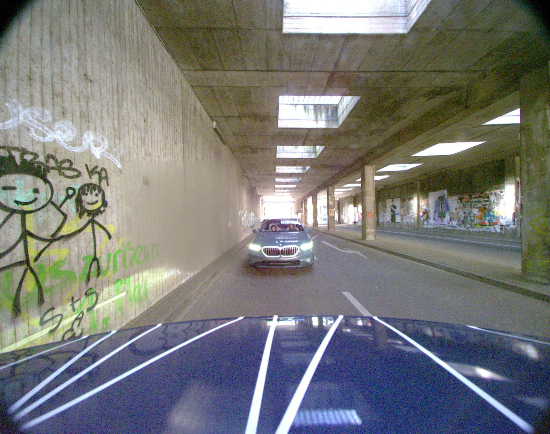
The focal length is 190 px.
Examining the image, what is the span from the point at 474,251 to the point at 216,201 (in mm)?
10810

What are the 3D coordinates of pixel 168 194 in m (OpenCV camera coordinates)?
(-2.19, -0.50, 3.92)

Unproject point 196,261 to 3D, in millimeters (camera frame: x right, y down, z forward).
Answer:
(-2164, 1142, 5259)

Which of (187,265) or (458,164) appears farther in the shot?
(458,164)

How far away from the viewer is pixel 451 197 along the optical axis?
14.6 meters

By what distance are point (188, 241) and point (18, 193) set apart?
322 centimetres

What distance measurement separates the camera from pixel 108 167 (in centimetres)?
252

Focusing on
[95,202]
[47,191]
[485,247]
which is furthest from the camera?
[485,247]

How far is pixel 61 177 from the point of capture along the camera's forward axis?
77.0 inches

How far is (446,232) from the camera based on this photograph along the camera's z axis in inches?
590

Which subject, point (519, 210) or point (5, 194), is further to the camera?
point (519, 210)

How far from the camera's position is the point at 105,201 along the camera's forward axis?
246 centimetres

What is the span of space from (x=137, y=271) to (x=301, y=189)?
21.1 metres

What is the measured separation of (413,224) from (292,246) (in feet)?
61.1

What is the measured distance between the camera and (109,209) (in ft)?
8.28

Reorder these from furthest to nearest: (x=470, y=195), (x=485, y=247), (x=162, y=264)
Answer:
(x=470, y=195), (x=485, y=247), (x=162, y=264)

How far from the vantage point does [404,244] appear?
33.7 ft

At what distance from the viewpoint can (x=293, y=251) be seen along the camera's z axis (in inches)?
199

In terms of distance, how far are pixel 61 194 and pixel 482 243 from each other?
51.8ft

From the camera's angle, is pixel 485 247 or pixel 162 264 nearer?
pixel 162 264

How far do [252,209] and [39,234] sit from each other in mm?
17673

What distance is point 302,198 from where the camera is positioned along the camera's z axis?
33785 mm

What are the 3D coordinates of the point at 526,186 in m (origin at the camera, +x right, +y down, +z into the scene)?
(4.88, -0.64, 3.76)
